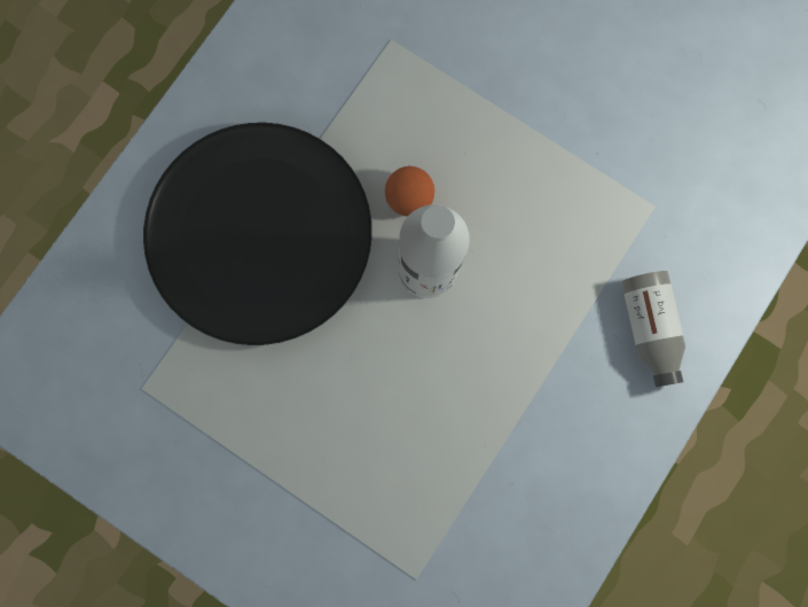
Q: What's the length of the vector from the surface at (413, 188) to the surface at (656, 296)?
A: 0.289 metres.
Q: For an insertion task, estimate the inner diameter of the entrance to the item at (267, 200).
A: 0.257 metres.
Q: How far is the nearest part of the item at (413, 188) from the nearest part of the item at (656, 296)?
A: 0.230 metres.
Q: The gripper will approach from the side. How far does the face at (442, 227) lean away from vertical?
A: 89°.
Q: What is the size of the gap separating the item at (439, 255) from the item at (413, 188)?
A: 0.024 metres.
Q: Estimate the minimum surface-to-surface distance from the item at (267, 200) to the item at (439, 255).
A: 0.033 metres.
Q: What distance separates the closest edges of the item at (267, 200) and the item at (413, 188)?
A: 0.021 metres.
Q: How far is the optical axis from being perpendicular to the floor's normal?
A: 81°.
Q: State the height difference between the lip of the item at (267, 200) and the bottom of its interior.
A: 0.016 metres.
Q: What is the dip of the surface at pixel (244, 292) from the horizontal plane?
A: 0°.
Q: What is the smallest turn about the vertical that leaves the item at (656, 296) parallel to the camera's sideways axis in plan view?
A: 80°.
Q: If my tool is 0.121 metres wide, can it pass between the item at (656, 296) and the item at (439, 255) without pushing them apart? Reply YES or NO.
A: YES.
